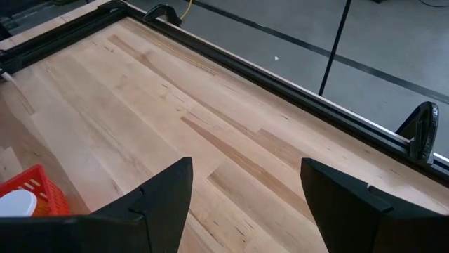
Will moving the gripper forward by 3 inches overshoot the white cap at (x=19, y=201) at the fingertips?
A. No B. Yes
A.
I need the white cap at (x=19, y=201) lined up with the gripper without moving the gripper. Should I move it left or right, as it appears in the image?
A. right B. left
A.
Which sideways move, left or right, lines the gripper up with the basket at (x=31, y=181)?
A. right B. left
B.
